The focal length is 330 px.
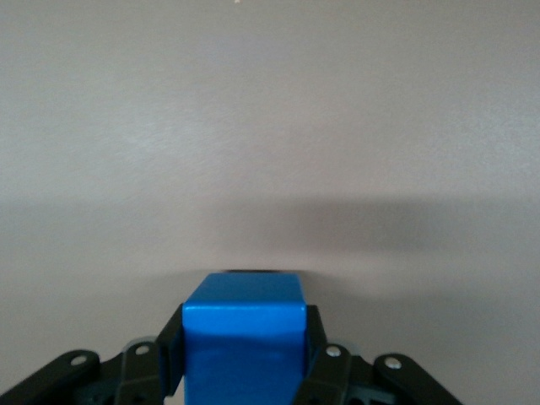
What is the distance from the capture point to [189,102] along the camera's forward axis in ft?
0.632

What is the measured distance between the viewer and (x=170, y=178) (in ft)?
0.646

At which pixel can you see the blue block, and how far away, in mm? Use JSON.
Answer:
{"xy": [242, 341], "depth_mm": 134}

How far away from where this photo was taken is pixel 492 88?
18.2cm

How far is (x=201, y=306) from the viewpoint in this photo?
133 millimetres

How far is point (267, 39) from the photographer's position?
187mm

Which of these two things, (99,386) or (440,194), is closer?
(99,386)

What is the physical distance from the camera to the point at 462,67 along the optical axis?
18.2 cm

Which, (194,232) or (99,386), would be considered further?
(194,232)

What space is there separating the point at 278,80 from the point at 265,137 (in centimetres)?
3.3

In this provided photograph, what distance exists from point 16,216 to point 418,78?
259mm

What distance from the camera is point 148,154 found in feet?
0.645

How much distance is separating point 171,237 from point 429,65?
0.180 metres

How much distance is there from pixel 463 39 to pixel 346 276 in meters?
0.150

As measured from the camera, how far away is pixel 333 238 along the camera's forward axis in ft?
0.634

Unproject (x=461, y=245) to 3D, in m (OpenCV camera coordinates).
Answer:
(0.111, 0.024, 0.189)

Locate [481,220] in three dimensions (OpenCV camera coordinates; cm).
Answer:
(12.1, 1.0, 18.8)

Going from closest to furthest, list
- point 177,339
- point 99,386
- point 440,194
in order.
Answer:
point 99,386, point 177,339, point 440,194
